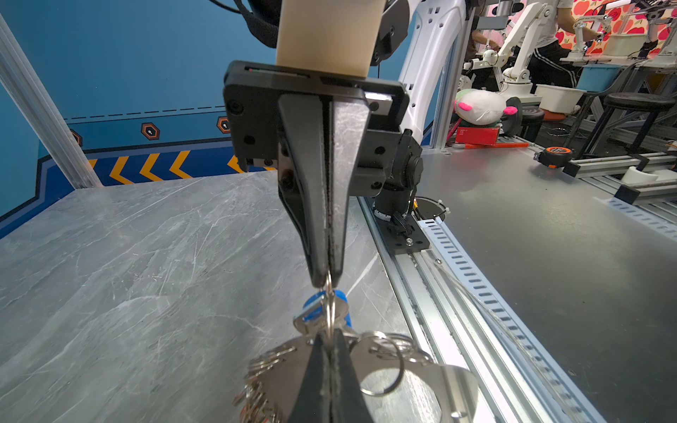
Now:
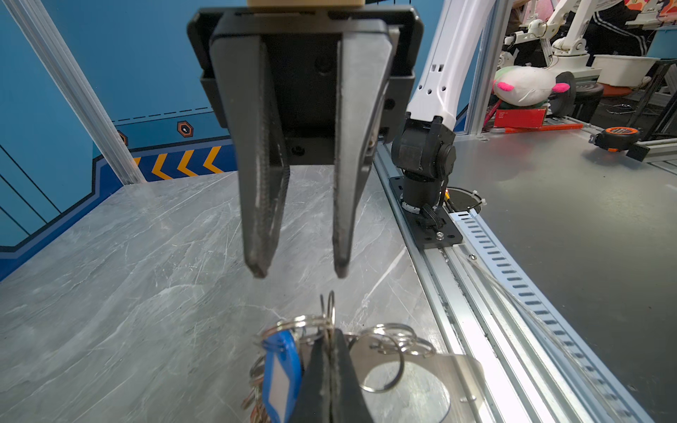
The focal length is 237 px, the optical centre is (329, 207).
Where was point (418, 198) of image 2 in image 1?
[389, 207]
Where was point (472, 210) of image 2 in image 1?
[437, 218]
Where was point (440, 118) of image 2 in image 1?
[410, 131]
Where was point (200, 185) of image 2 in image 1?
[166, 190]
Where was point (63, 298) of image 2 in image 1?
out of view
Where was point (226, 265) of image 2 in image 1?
[195, 274]
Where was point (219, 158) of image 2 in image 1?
[188, 163]
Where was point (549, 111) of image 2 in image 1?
[501, 130]
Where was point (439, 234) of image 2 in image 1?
[408, 240]
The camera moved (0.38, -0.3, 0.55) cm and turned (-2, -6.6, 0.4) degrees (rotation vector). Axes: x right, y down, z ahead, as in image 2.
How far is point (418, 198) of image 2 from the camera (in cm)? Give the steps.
Same point in image 1: (389, 207)
Lens distortion: small
With the camera's turn undone = (389, 207) rotated by (2, 6.6, -0.4) degrees = (419, 198)
Parallax in x = 419 - 418 = 1 px, too small to triangulate
Depth by eye ~ 39.0 cm
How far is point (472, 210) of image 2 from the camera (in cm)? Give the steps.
Same point in image 1: (437, 218)
Lens distortion: small
With the camera's turn undone = (437, 218) rotated by (2, 6.6, -0.4) degrees = (472, 209)
Parallax in y = 209 - 210 = -1 px, too small to triangulate
Depth by eye ~ 41.4 cm
